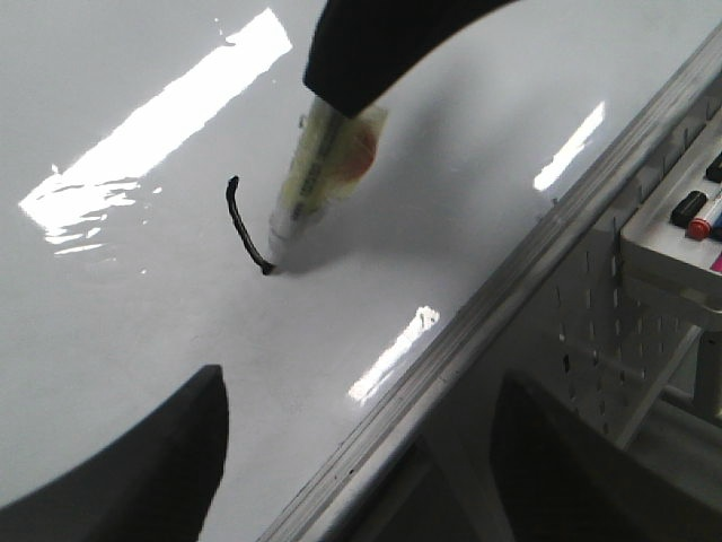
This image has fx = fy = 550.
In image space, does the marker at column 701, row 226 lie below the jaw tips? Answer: No
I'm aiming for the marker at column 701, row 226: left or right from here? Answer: Right
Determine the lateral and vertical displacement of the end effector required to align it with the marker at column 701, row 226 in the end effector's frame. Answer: Right by 272 mm, down by 67 mm
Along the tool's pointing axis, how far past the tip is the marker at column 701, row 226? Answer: 319 mm
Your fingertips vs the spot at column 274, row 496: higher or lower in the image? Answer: Higher
